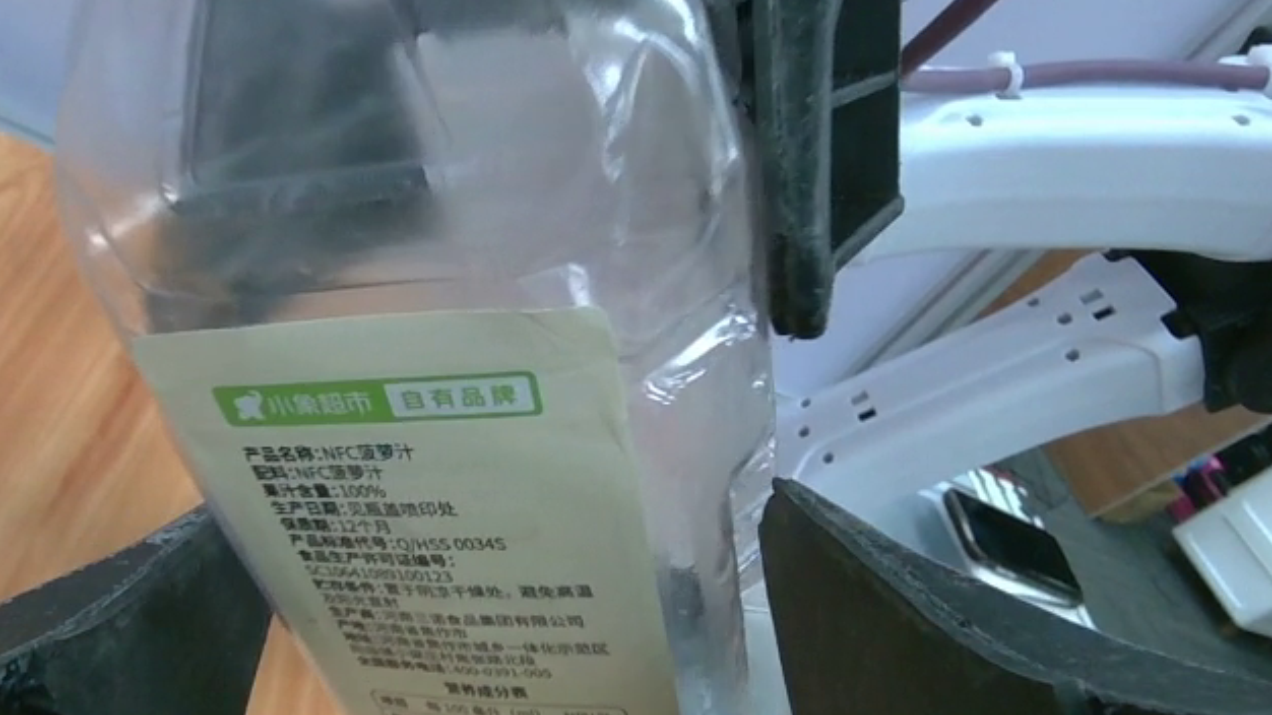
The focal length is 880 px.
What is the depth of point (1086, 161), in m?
0.291
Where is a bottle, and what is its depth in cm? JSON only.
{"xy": [399, 124], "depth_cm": 8.7}
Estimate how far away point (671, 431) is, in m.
0.100
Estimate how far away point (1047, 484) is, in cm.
287.1
